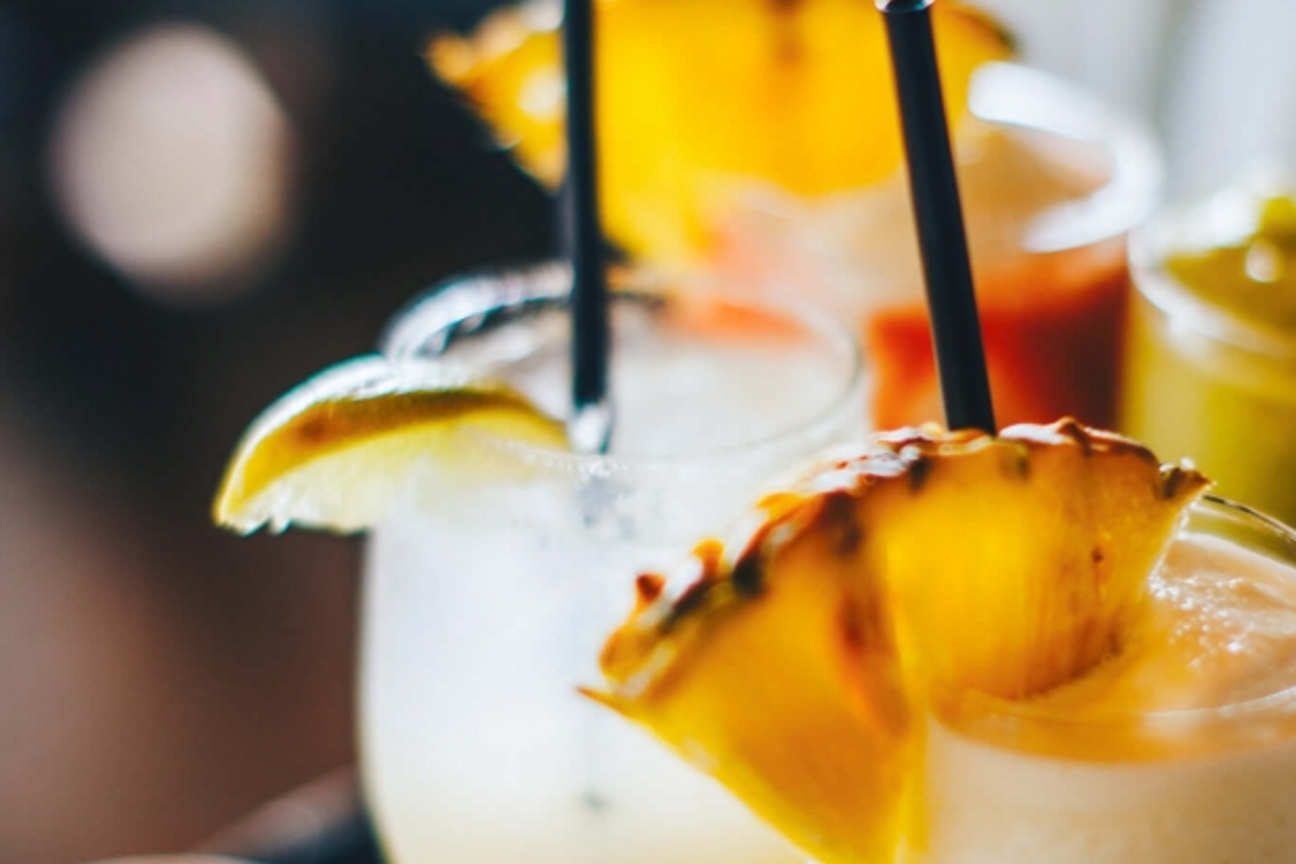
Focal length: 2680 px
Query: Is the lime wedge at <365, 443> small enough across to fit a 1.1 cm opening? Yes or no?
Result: no
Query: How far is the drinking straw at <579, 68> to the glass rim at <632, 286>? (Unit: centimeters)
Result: 4.8
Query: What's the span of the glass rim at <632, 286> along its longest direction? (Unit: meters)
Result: 0.078
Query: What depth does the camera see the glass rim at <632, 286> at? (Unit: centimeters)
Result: 44.3
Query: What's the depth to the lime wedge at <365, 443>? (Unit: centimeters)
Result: 37.6
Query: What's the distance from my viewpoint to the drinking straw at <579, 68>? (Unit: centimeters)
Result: 40.8
